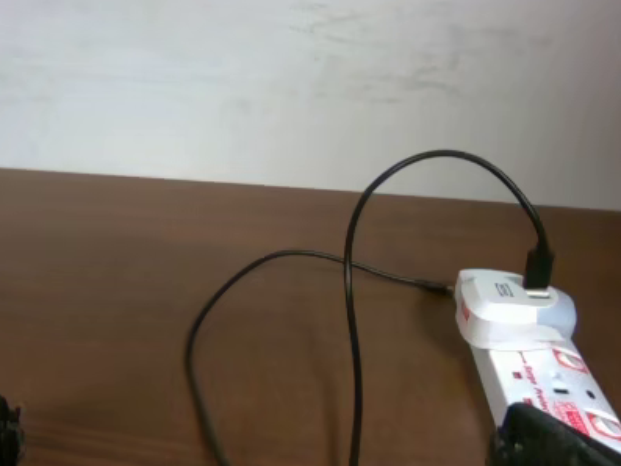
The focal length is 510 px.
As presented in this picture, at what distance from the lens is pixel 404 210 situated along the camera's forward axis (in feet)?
1.947

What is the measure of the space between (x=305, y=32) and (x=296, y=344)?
1.121 feet

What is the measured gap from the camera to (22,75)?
0.569 metres

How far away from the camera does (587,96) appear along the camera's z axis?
0.569 metres

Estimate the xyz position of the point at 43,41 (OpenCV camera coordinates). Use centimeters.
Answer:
(-30.5, -21.9, 55.0)

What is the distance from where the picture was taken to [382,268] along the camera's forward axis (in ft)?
1.573

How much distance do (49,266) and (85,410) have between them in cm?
18.6

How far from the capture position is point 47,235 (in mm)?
487

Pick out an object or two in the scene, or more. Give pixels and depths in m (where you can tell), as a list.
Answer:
- cable (354,349)
- strip (546,396): 0.316 m
- pale wall (232,66): 0.562 m

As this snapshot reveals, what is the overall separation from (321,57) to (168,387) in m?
0.386

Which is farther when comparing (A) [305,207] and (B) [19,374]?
(A) [305,207]

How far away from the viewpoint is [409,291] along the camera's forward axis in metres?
0.449

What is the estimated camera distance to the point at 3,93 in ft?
1.897

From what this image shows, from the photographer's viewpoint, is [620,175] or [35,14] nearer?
[35,14]

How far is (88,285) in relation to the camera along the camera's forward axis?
0.420m

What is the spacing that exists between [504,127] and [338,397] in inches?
15.39

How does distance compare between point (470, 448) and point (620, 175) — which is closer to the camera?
point (470, 448)

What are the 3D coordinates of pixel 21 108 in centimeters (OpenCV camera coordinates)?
(-35.4, -15.2, 58.7)
